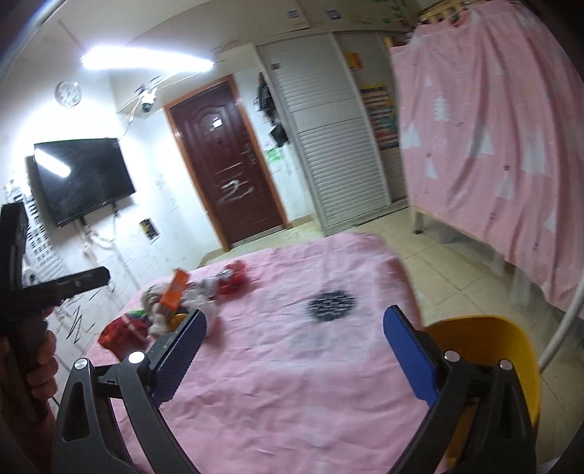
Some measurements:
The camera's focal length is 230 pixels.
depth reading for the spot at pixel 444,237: 144 cm
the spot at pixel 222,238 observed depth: 272 cm
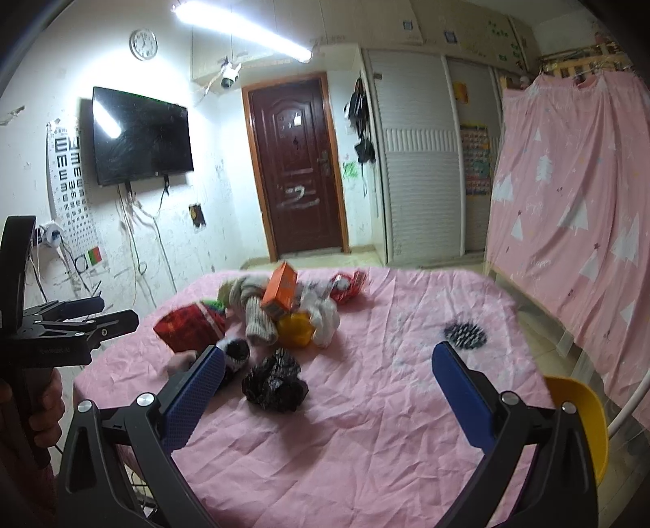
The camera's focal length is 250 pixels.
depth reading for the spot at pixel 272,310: 26 cm
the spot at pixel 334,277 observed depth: 36 cm
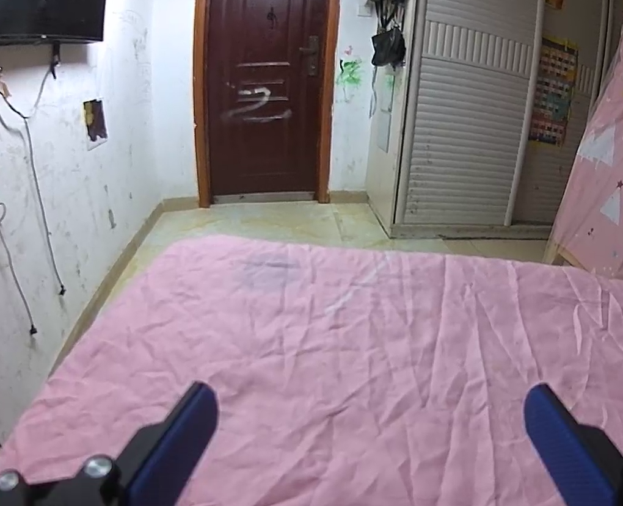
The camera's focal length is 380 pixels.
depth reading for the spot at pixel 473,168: 196 cm
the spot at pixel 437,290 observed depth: 28 cm
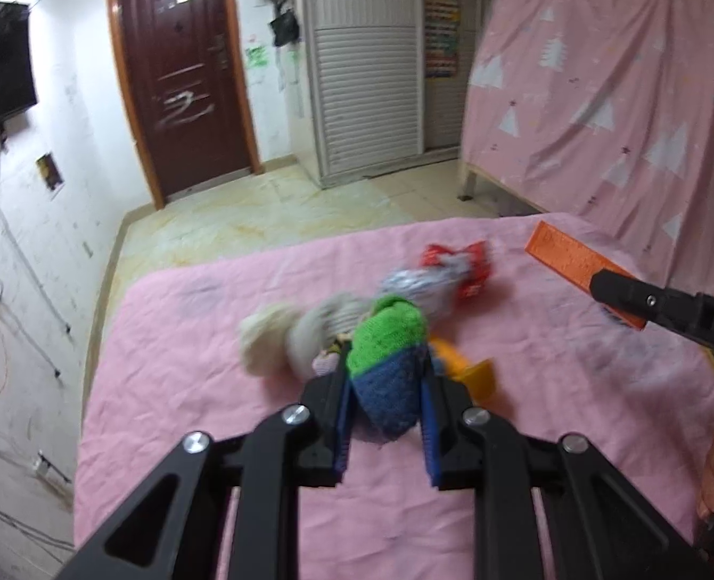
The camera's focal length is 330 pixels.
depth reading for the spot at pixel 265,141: 227 cm
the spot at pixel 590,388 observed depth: 19 cm
